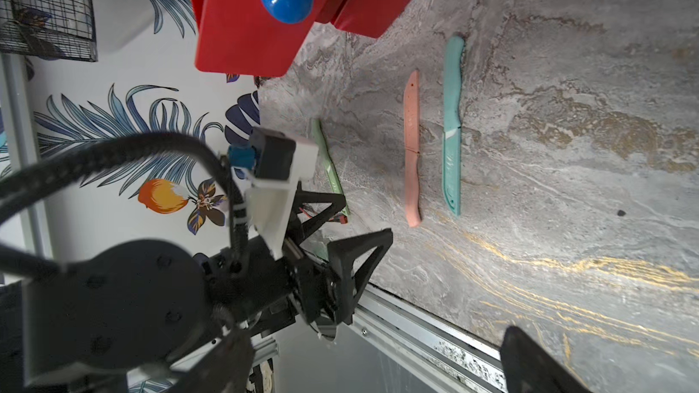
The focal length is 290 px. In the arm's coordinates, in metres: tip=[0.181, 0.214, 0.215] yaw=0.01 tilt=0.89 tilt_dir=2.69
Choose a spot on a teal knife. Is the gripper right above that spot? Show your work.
Teal knife: at (451, 145)
Spot straight below the gripper: (567, 229)
Offset right in the image ≈ -0.108 m
Offset up in the image ≈ 0.064 m
Image right, in the arm's axes = (cos(yaw), sin(yaw)) = (cos(0.01), sin(0.01)) = (1.000, 0.010)
Image up, in the arm's axes = (-sin(yaw), cos(yaw)) = (-0.010, 1.000)
Move = offset right × image right + offset up × image up = -0.108 × (1.000, 0.010) + 0.064 × (-0.010, 1.000) = (-0.109, 0.063) m
Target = tip + move = (0.181, 0.214) + (-0.109, 0.063) = (0.072, 0.277) m
Distance to move = √((-0.109)² + 0.063²) = 0.126 m
Lined up (within 0.02 m)? 0.126 ≥ 0.02, so no
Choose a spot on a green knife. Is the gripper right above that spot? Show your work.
Green knife: at (329, 169)
Spot straight below the gripper: (567, 229)
Offset right in the image ≈ -0.345 m
Offset up in the image ≈ 0.029 m
Image right, in the arm's axes = (cos(yaw), sin(yaw)) = (cos(0.01), sin(0.01)) = (1.000, 0.010)
Image up, in the arm's axes = (-sin(yaw), cos(yaw)) = (-0.010, 1.000)
Move = offset right × image right + offset up × image up = -0.345 × (1.000, 0.010) + 0.029 × (-0.010, 1.000) = (-0.345, 0.026) m
Target = tip + move = (0.181, 0.214) + (-0.345, 0.026) = (-0.164, 0.240) m
Distance to move = √((-0.345)² + 0.026²) = 0.346 m
Lined up (within 0.02 m)? 0.346 ≥ 0.02, so no
